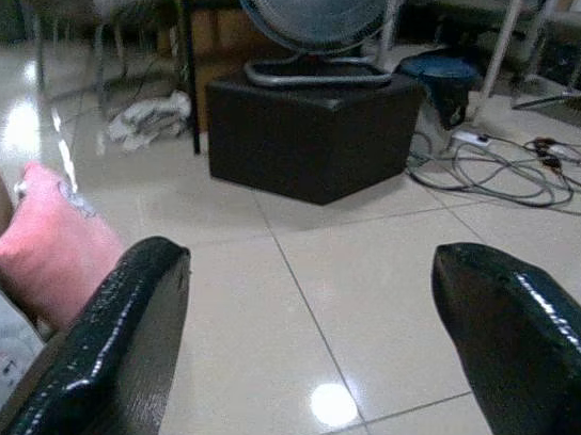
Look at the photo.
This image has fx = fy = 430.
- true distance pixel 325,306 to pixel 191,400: 329mm
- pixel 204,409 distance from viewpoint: 723mm
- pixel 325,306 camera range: 919mm
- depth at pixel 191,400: 735mm
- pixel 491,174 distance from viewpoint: 1417mm
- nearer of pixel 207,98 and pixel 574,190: Pixel 207,98
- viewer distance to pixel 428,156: 1449mm
